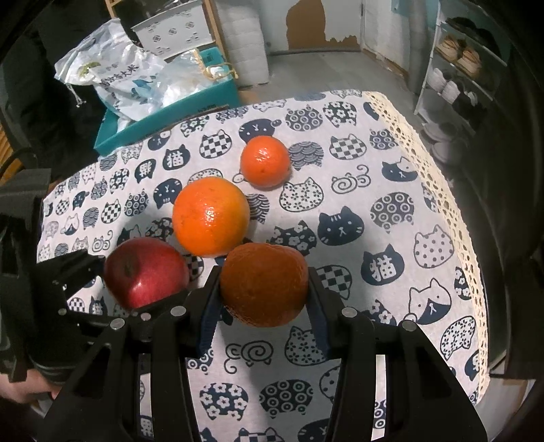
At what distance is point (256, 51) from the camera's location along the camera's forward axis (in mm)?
754

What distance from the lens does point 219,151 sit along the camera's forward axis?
22.7cm

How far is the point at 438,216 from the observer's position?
13.9 centimetres

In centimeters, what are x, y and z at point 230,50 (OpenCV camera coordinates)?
(-14.9, -78.4, 73.0)

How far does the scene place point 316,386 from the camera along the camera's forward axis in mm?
120

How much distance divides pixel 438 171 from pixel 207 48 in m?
0.65

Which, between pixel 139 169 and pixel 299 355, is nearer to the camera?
pixel 299 355

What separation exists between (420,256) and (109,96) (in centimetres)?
62.4

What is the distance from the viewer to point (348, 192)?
0.604 ft

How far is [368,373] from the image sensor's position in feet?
0.14

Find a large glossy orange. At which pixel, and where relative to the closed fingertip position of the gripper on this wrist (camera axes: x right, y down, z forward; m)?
[211, 216], offset (-0.038, -0.039, 0.018)

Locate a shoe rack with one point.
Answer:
(459, 68)

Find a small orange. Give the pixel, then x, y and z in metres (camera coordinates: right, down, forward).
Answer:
(265, 162), at (0.002, -0.050, 0.175)

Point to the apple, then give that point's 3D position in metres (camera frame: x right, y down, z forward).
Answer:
(146, 270), at (-0.085, 0.037, 0.134)

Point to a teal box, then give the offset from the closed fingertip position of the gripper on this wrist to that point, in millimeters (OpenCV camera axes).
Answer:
(163, 116), offset (-199, -244, 220)

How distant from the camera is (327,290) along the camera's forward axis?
0.09 metres

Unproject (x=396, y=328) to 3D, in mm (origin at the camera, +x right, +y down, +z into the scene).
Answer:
(54, 44, 64)

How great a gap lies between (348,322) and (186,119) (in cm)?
43.8

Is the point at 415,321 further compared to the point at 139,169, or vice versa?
the point at 139,169

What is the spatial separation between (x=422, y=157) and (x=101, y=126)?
2.071ft

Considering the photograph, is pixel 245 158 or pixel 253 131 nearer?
pixel 245 158

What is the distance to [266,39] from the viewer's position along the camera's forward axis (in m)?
1.02
